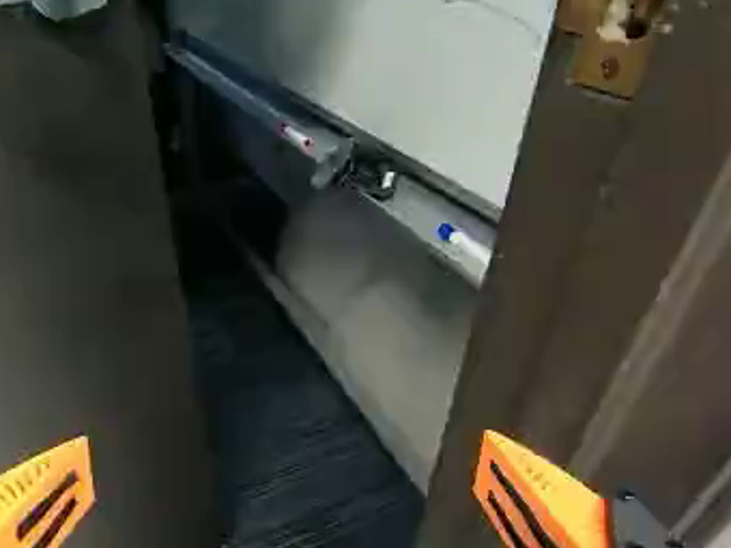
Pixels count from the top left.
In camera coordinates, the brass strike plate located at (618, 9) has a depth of 196 mm.
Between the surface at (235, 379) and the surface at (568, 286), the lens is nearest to the surface at (568, 286).
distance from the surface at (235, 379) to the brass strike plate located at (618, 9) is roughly 1338 mm
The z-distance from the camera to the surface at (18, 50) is 388 mm.
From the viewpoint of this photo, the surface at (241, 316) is 1638 mm away.
